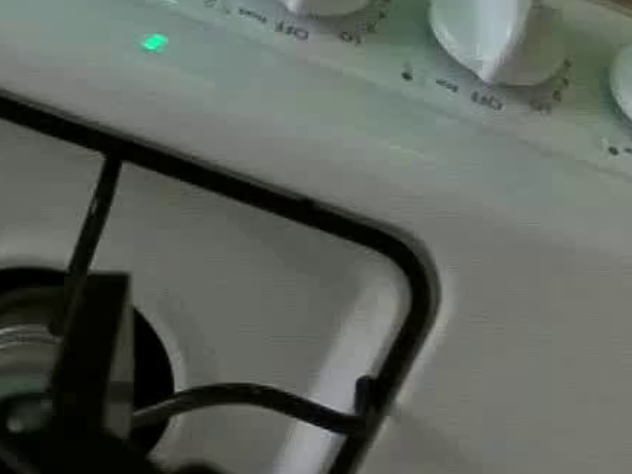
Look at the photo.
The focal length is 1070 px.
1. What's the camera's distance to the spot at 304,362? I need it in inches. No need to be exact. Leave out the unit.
15
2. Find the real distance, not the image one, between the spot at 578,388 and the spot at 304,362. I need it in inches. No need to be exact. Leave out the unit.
4
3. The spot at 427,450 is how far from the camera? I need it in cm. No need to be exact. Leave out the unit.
38
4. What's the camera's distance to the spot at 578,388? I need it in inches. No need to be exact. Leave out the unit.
14
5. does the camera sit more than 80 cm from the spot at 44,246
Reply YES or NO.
NO
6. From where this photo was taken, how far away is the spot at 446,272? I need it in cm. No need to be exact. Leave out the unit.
35
